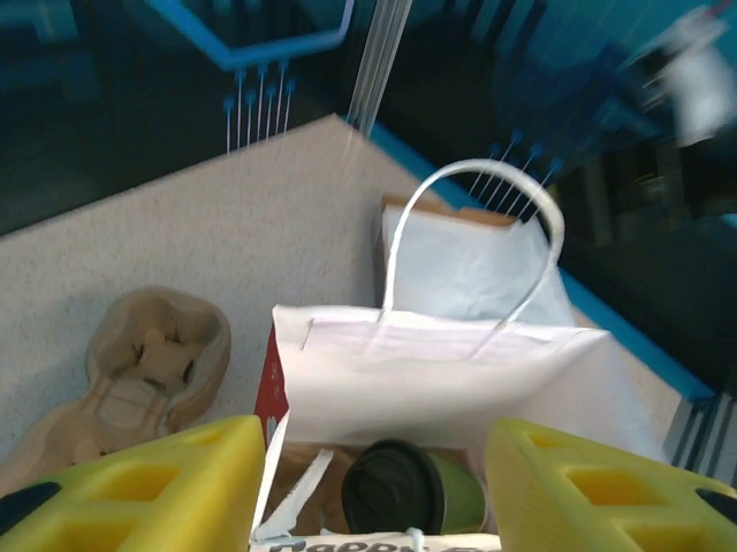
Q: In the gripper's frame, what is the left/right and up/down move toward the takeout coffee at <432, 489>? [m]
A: right 0.042 meters / down 0.210 meters
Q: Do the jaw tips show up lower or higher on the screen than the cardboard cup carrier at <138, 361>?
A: lower
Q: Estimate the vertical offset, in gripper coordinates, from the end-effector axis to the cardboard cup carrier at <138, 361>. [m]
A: down 0.178 meters
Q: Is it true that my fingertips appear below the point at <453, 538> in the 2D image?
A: no
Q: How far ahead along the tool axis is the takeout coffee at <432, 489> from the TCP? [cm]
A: around 14.9 centimeters
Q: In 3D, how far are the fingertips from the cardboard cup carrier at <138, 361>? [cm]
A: around 37.3 centimeters
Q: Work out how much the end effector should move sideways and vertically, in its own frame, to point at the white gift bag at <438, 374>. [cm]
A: right 4.4 centimeters / down 13.1 centimeters
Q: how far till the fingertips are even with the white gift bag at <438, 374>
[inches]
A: around 7.1 inches
